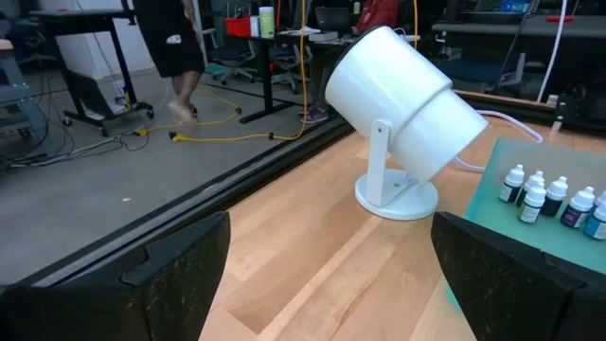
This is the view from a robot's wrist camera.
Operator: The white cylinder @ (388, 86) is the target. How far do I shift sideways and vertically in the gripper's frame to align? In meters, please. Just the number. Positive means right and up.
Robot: 0.071, 0.033
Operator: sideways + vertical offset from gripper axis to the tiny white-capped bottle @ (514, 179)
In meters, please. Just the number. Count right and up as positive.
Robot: 0.247, -0.079
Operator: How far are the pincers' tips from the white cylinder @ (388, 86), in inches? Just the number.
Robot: 9.0
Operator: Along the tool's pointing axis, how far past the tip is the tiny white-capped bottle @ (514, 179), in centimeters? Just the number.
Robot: 25.5
